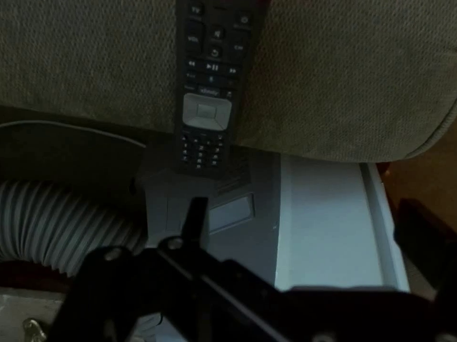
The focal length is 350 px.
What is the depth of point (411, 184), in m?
1.178
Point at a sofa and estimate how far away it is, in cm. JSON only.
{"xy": [356, 80], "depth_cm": 26.0}
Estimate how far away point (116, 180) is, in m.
1.060
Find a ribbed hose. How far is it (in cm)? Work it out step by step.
Pixel: (37, 223)
Edges: (31, 182), (37, 263)
Size in the image = √((37 - 31)² + (263 - 182)²) = 81 px
Actual size ≈ 12.1 cm
Depth = focal length × actual size / size in the image = 350 × 12.1 / 81 = 52.3 cm
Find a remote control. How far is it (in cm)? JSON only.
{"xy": [213, 85], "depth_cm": 22.8}
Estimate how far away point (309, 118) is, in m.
0.282
